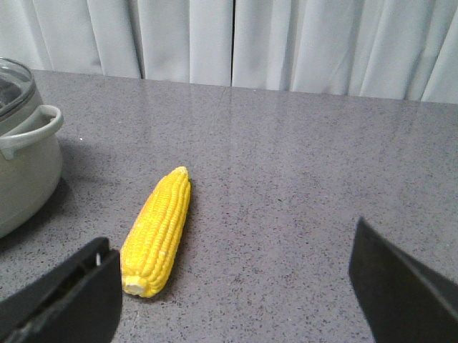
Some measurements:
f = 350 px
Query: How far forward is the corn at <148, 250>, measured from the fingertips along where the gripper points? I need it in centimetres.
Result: 17.3 centimetres
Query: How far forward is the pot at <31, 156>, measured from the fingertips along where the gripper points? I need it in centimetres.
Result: 24.3 centimetres
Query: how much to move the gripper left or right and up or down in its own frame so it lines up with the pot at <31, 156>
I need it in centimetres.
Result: left 20.5 centimetres, down 5.0 centimetres
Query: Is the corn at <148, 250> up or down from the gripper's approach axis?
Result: down
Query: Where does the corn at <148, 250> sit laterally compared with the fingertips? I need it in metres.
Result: left 0.075 metres
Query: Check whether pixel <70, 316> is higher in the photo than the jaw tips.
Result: no
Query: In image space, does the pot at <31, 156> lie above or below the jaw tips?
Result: above
